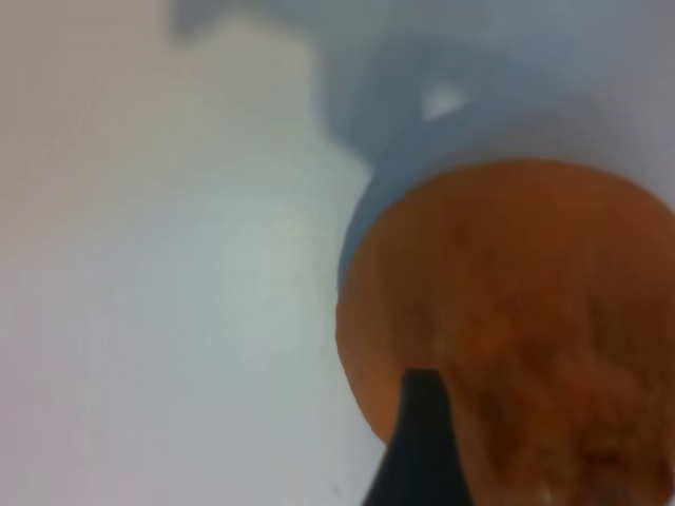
From this vantage point, how far off is the point at (313,461), in centimeters? Round it. 16
Given 20 cm, is the point at (220,389) nearer the camera than that? Return a boolean. true
In this picture, how far from the camera is the point at (307,420), in centimeters? Round it. 15
Distance between the point at (265,224) and the point at (200,415) please
Give it in centimeters. Round it. 6
Depth comparison between the point at (302,66) and the point at (294,420): which is farther? point at (294,420)
